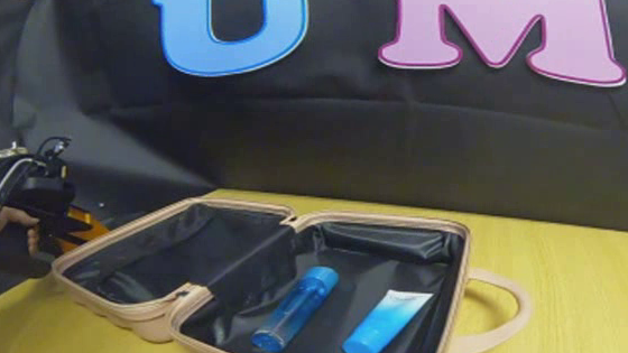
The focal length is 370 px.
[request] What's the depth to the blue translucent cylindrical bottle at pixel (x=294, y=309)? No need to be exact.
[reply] 0.35 m.
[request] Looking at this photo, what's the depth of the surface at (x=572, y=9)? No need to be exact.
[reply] 0.37 m.
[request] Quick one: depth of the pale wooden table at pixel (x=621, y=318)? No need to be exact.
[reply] 0.27 m.
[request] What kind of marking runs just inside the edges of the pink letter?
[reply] A thin darker outline
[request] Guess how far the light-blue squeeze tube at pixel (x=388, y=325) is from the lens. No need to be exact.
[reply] 0.30 m.
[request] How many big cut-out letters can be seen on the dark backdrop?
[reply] Two
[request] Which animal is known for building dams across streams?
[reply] Beavers are known for building dams across streams.
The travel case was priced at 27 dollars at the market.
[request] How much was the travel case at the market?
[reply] 27 dollars
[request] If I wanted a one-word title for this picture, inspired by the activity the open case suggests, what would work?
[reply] Packing
